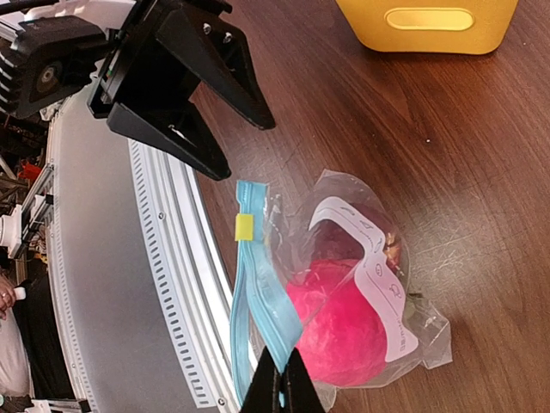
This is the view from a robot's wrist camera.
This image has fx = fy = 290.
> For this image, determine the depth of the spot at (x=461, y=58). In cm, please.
25.9
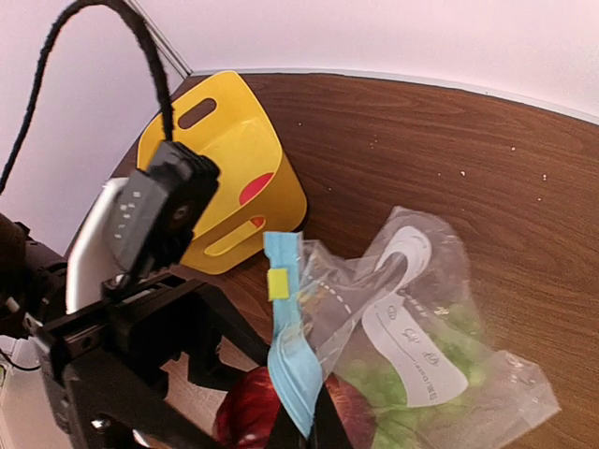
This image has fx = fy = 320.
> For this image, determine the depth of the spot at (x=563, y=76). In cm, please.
31.5
